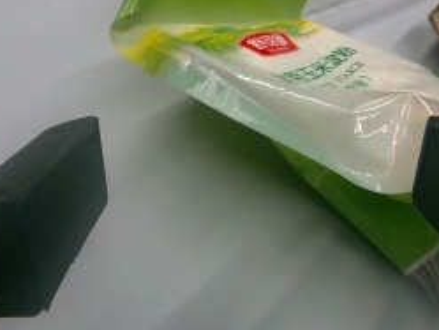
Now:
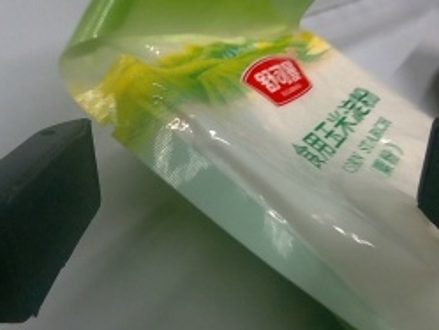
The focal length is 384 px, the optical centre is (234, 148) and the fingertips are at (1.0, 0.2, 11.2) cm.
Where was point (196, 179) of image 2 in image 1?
[204, 89]
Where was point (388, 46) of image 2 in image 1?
[389, 26]
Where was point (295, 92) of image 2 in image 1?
[282, 51]
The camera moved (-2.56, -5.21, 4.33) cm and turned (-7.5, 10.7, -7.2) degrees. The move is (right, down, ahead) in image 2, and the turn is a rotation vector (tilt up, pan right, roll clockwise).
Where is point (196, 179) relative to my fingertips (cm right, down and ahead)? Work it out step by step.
Match in image 1: (204, 89)
Lens distortion: small
Without the rotation = (204, 89) rotated by (7.5, -10.7, 7.2) degrees = (139, 25)
Disparity in y = 25 - 179 = -154 px
Pixels from centre = 25 - 148 = -123 px
Depth = (focal length · move down - pixels from centre · move ahead) / disparity = (384 · (-5.21) - (-123) · 4.33) / (-154) = (-2000.64 - (-532.59)) / (-154) = -1468.05 / (-154) = 9.5 cm
Right of the camera = (x - centre x) · depth / focal length = (196 - 234) · 9.5 / 384 = -0.9 cm
Down from the camera = (y - centre y) · depth / focal length = (179 - 148) · 9.5 / 384 = 0.8 cm
Offset = (right, down, depth) - fingertips = (-0.9, 0.8, 9.5) - (1.0, 0.2, 11.2) = (-1.9, 0.6, -1.7) cm
Between the fingers? yes
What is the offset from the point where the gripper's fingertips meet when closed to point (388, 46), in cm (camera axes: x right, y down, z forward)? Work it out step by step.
Match in image 1: (389, 26)
Lens distortion: small
Without the rotation = (389, 26) rotated by (7.5, -10.7, 7.2) degrees = (333, -7)
Disparity in x = 333 - 388 = -55 px
Pixels from centre = 333 - 234 = 99 px
Depth = (focal length · move right - pixels from centre · move ahead) / disparity = (384 · (-2.56) - 99 · 4.33) / (-55) = (-983.04 - 428.67) / (-55) = -1411.71 / (-55) = 25.7 cm
Right of the camera = (x - centre x) · depth / focal length = (388 - 234) · 25.7 / 384 = 10.3 cm
Down from the camera = (y - centre y) · depth / focal length = (46 - 148) · 25.7 / 384 = -6.8 cm
Offset = (right, down, depth) - fingertips = (10.3, -6.8, 25.7) - (1.0, 0.2, 11.2) = (9.3, -7.0, 14.5) cm
Between the fingers? no
